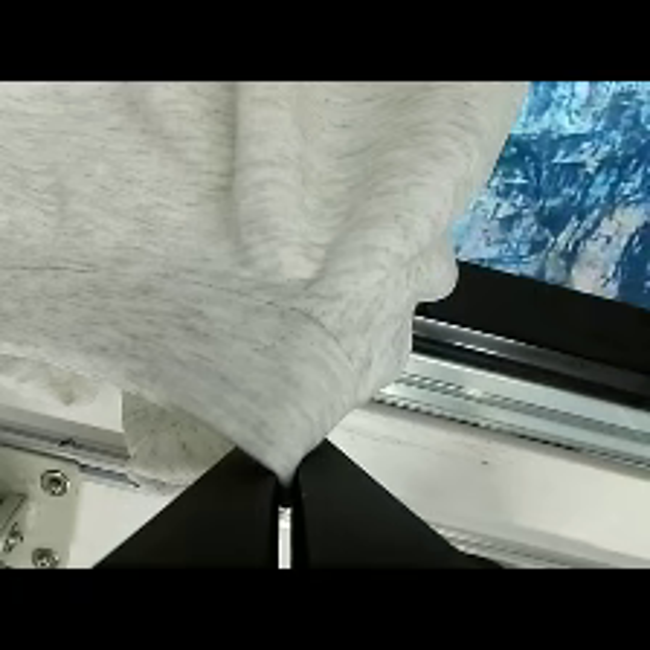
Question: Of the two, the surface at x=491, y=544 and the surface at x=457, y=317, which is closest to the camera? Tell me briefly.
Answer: The surface at x=457, y=317 is closest.

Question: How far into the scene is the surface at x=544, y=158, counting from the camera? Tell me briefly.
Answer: Somewhere near 36.7 centimeters.

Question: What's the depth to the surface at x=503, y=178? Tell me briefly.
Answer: Roughly 37.3 centimeters from the viewpoint.

